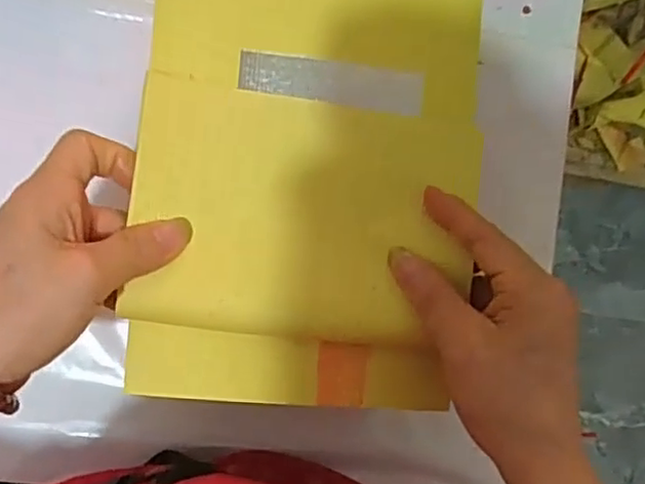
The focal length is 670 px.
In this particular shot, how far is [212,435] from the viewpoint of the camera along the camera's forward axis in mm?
432

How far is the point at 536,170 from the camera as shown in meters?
0.470

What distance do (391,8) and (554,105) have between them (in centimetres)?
19.1

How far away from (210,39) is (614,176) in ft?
3.967

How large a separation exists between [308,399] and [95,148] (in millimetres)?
148

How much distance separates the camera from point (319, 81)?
32.9cm

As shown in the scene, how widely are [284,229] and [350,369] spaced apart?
0.247 feet

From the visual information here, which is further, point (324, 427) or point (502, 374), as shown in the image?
point (324, 427)

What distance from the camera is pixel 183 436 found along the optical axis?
426 millimetres

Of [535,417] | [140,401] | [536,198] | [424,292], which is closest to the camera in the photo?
[535,417]

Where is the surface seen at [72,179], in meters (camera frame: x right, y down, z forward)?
(-0.100, -0.024, 0.269)

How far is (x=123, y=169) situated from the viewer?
0.298m

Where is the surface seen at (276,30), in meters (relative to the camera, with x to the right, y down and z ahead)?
(-0.022, -0.098, 0.325)

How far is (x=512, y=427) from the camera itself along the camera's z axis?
27.5 centimetres

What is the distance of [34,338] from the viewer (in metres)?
0.242

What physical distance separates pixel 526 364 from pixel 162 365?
163 millimetres

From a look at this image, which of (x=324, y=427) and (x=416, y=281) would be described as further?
(x=324, y=427)

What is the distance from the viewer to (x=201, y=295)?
0.297 meters

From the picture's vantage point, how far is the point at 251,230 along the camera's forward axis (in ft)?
1.001

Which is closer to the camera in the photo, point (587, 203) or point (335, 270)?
point (335, 270)

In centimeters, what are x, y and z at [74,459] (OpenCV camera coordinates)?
(-15.4, 13.5, 40.2)

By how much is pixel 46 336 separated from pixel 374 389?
6.10 inches

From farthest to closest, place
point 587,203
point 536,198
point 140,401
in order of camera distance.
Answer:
point 587,203
point 536,198
point 140,401
